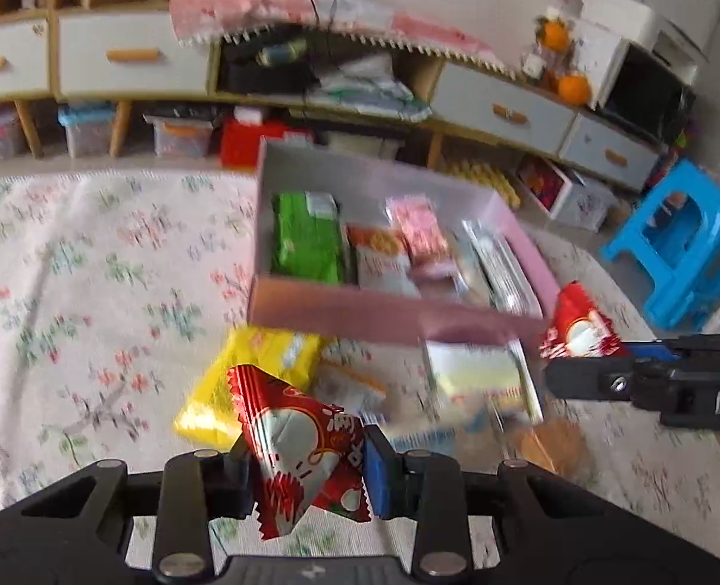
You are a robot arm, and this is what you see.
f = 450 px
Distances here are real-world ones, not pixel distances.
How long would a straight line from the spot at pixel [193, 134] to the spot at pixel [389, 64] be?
527 mm.

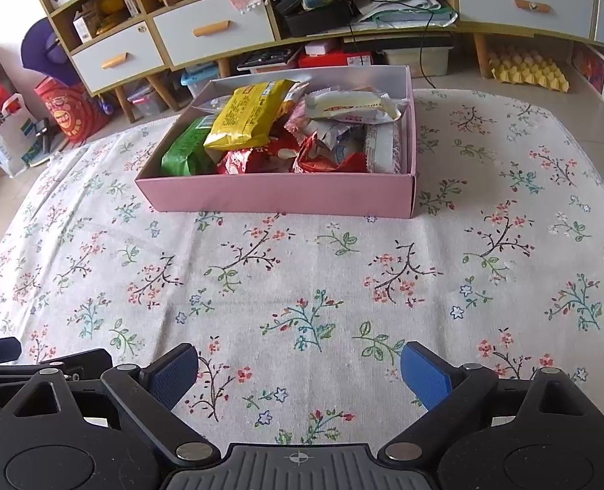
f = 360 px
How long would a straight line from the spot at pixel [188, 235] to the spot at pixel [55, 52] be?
1334 mm.

